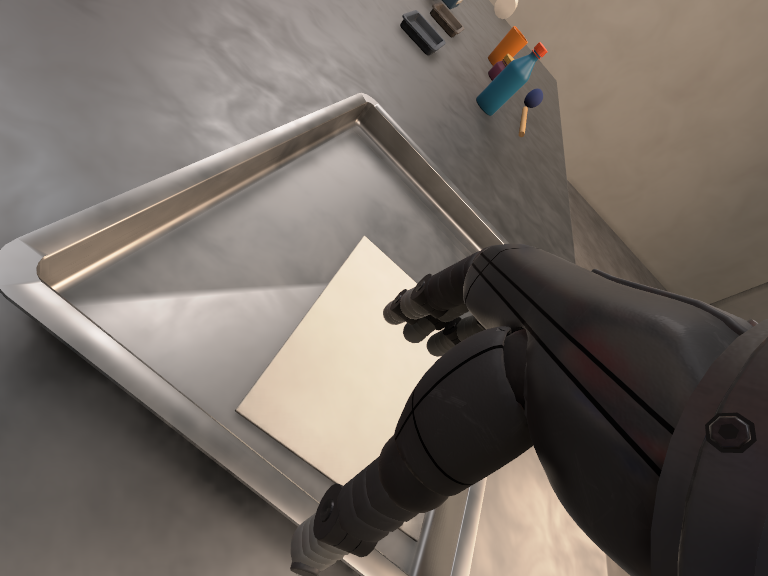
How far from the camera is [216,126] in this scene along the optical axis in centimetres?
35.5

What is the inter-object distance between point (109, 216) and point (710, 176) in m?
5.256

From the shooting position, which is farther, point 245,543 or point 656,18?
point 656,18

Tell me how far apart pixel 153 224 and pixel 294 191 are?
0.465ft

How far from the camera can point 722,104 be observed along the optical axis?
355.5cm

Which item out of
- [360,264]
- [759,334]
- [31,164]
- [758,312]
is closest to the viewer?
[759,334]

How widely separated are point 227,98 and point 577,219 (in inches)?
160.56

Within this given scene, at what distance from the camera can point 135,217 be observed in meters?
0.228

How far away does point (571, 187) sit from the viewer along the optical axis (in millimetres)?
4338

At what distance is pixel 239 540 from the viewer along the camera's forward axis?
0.701 ft

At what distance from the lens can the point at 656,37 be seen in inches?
134.30

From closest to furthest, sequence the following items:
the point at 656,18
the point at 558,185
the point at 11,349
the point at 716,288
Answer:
the point at 11,349, the point at 558,185, the point at 656,18, the point at 716,288

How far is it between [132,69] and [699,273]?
586.0 centimetres

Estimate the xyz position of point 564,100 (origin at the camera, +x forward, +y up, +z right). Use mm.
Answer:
(3922, 1936, 1864)

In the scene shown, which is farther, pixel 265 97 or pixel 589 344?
pixel 265 97

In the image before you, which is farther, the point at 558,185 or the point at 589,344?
the point at 558,185

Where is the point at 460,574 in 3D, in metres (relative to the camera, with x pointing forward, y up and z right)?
(0.243, -0.183, 0.049)

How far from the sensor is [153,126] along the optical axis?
0.312 metres

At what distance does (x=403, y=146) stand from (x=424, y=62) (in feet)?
1.470

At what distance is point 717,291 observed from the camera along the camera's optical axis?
4653 millimetres

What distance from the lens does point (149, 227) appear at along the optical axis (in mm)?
254

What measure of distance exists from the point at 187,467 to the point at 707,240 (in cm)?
563.5

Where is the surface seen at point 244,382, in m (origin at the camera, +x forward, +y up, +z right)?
(0.251, -0.062, -0.092)
